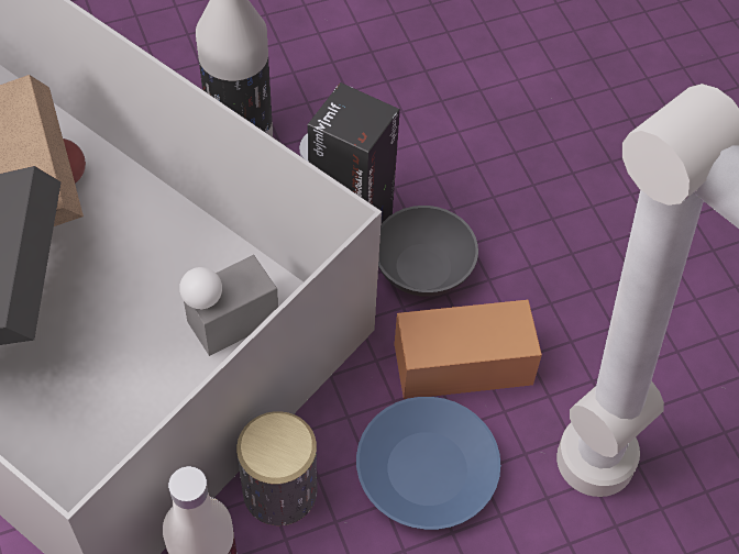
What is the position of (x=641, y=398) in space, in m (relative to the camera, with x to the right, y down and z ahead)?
(0.249, 0.111, 1.157)

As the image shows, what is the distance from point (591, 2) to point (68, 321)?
0.793m

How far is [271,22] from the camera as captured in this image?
64.22 inches

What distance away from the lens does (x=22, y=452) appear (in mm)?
1295

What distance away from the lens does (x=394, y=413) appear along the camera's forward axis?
1312mm

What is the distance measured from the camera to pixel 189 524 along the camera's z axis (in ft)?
3.505

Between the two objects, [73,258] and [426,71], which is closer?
[73,258]

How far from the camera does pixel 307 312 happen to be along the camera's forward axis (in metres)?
1.196

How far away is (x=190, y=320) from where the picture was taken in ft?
4.462

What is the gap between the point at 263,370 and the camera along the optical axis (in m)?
1.190

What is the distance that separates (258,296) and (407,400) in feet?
0.617

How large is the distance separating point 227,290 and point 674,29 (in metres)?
0.716

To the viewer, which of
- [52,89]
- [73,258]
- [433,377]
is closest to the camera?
[433,377]

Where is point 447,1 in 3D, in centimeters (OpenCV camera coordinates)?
(10.1, -36.0, 166.1)

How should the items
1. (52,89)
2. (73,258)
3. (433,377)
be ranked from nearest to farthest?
(433,377), (73,258), (52,89)

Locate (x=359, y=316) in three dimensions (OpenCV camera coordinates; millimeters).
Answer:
(-11, 40, 1320)

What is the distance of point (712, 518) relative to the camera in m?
1.278

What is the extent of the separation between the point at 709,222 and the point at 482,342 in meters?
0.357

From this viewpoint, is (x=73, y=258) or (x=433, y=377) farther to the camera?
(x=73, y=258)

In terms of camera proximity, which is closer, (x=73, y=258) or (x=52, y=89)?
(x=73, y=258)

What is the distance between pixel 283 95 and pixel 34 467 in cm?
55.0

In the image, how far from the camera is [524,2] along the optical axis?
1.665 metres

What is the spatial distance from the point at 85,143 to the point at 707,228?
0.737 meters
